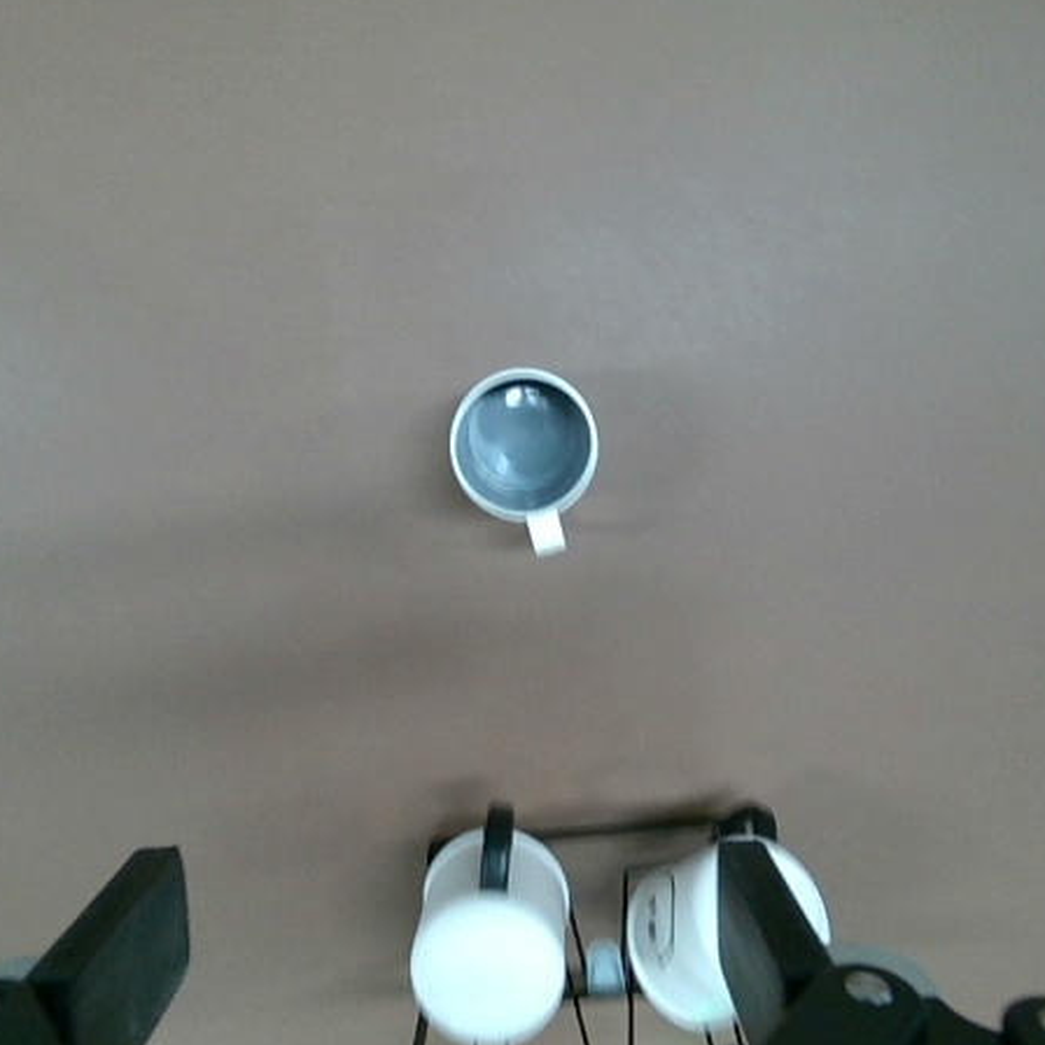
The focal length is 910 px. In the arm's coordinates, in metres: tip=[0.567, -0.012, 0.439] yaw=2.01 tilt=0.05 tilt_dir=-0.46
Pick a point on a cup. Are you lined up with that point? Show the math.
Cup: at (488, 964)
Spot straight below the gripper: (517, 521)
Gap right in the image ≈ -0.013 m
Gap up in the image ≈ -0.221 m
Image right, in the arm's axes = (cos(yaw), sin(yaw)) = (cos(2.01), sin(2.01)) = (-0.425, 0.905)
Image up, in the arm's axes = (-sin(yaw), cos(yaw)) = (-0.905, -0.425)
Move = gap right × image right + gap up × image up = -0.013 × (-0.425, 0.905) + (-0.221) × (-0.905, -0.425) = (0.206, 0.082) m
Target = tip + move = (0.567, -0.012) + (0.206, 0.082) = (0.773, 0.070) m
Distance to move = √(0.206² + 0.082²) = 0.222 m
Lined up (within 0.02 m)? 0.222 ≥ 0.02, so no
